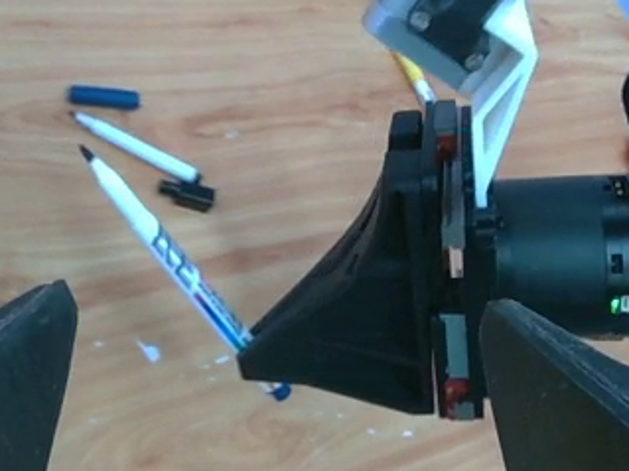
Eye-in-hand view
I need the actual distance from the dark blue cap @ <103, 99> to the black cap @ <186, 194>, not the on-screen one.
[a] 377 mm
[b] 130 mm
[c] 77 mm
[d] 222 mm
=> c
Camera distance of the dark blue cap @ <103, 99>?
[a] 315 mm
[b] 150 mm
[c] 217 mm
[d] 455 mm
=> d
Can you tell how far the black cap @ <186, 194> is from the camera?
[a] 306 mm
[b] 453 mm
=> b
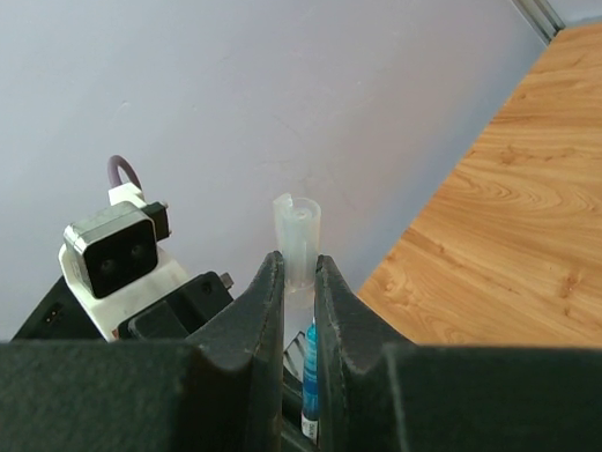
I need the actual distance from point <512, 320> to point <416, 28>, not the on-screen one.
[a] 511 mm
[b] 166 mm
[c] 292 mm
=> a
Camera distance of point <416, 28>?
[a] 1311 mm
[b] 749 mm
=> b
Can you tell how far point <127, 304> is from the camera?
[a] 549 mm
[b] 117 mm
[c] 254 mm
=> c
